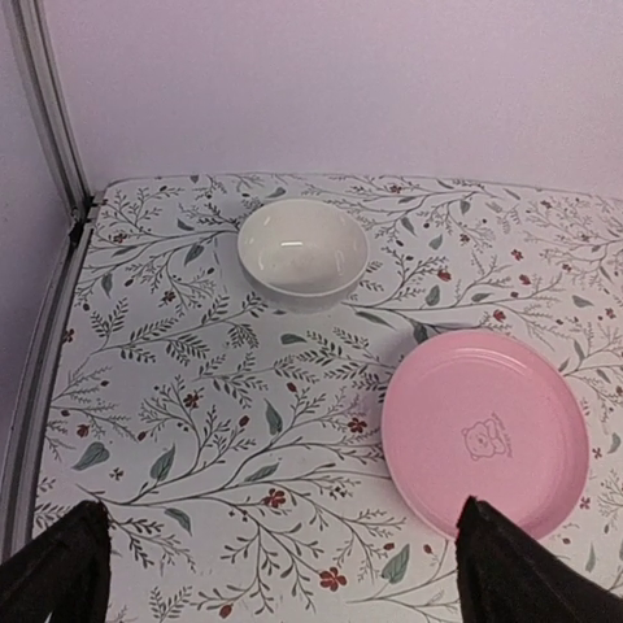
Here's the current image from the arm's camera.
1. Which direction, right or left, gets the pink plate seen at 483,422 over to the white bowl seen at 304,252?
left
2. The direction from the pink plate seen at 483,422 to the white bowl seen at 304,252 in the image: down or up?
up
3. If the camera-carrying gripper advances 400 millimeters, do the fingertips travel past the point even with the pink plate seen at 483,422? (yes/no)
yes
